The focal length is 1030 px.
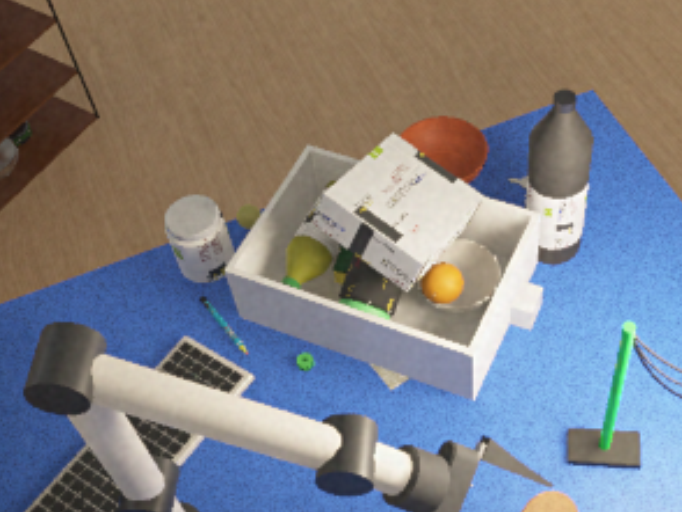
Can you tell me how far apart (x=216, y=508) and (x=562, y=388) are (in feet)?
1.655

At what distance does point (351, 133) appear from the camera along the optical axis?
264.8 cm

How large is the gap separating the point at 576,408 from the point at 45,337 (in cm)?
74.5

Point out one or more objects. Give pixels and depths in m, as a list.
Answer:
- bowl (451, 144): 1.720 m
- bottle (560, 177): 1.405 m
- jar (198, 237): 1.528 m

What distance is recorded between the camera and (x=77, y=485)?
141.0cm

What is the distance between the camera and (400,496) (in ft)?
3.676

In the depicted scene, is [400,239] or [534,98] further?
[534,98]

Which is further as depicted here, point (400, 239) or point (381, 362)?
point (381, 362)

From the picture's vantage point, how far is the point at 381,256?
4.549 ft

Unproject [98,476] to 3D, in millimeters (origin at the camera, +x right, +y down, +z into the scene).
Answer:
(-329, 300, 1415)

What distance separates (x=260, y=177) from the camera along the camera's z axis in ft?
8.493

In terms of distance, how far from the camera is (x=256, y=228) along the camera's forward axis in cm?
151.6

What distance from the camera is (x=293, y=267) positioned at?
59.63 inches

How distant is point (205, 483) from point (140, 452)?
279 millimetres

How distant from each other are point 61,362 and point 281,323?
56.6cm

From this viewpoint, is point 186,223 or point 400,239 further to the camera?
point 186,223

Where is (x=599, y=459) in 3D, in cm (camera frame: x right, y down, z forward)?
(34.3, 27.1, 134.6)

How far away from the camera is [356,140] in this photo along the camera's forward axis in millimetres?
2631
